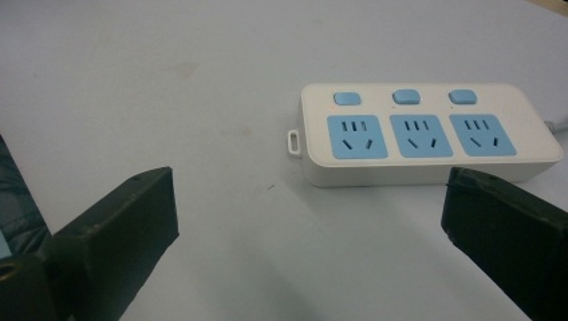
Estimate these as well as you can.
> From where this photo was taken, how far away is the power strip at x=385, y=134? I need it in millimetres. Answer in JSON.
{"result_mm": 186}
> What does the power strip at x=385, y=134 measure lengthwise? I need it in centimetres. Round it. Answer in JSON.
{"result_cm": 17}
